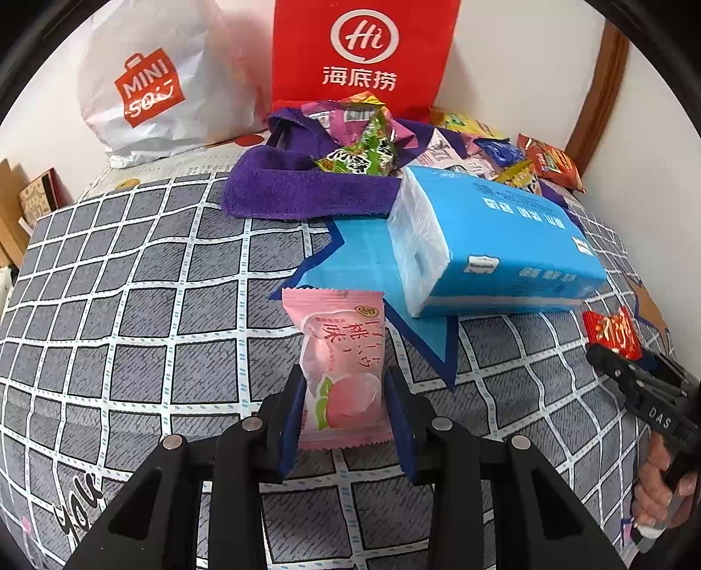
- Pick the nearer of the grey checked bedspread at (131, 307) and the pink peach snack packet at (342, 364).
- the pink peach snack packet
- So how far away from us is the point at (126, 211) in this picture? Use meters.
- approx. 0.175 m
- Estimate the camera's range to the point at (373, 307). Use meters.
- approx. 0.104 m
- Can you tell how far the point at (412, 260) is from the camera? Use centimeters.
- approx. 15.1 cm
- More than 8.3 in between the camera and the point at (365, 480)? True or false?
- false
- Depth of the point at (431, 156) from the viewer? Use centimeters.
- approx. 20.3 cm
